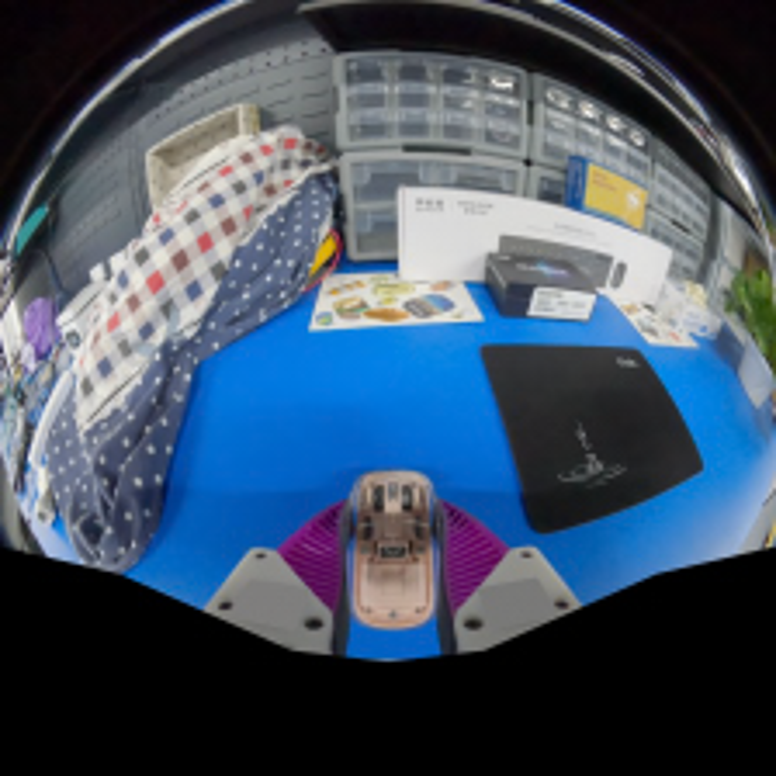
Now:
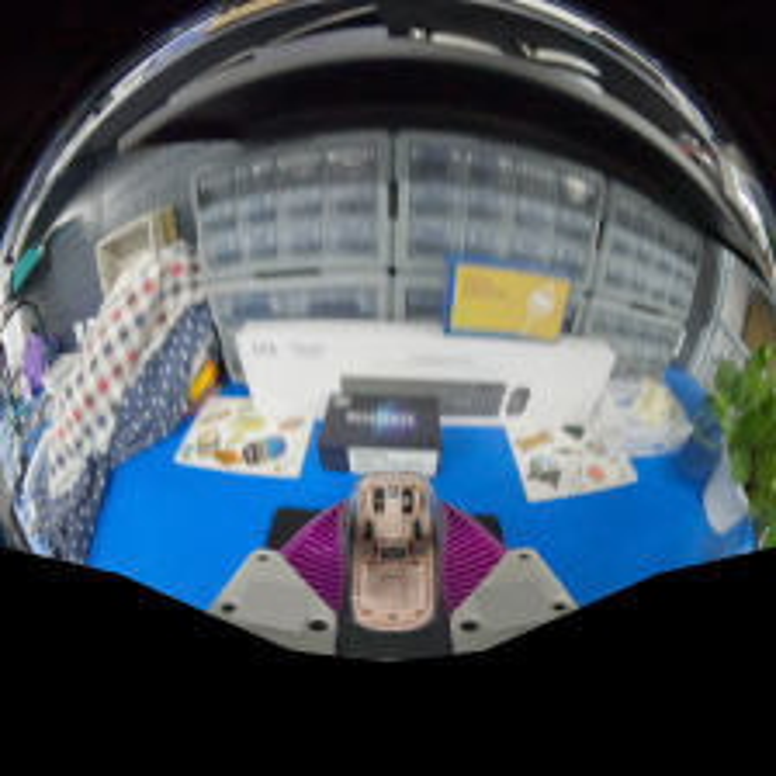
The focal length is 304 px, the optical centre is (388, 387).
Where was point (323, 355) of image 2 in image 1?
[489, 213]
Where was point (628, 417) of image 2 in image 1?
[686, 297]
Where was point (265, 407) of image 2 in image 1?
[409, 272]
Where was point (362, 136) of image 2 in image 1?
[507, 67]
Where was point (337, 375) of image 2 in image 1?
[497, 235]
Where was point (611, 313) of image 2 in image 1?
[661, 224]
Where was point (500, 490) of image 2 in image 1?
[630, 335]
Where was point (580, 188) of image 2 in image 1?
[638, 136]
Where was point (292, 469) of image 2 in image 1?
[473, 315]
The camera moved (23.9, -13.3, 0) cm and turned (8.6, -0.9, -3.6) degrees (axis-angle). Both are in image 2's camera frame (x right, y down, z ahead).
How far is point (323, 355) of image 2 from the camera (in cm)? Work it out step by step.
In image 1: (489, 213)
Lens distortion: too large to triangulate
Estimated depth ≈ 37.9 cm
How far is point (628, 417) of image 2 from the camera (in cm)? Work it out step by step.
In image 1: (686, 297)
Lens distortion: too large to triangulate
Estimated depth ≈ 34.6 cm
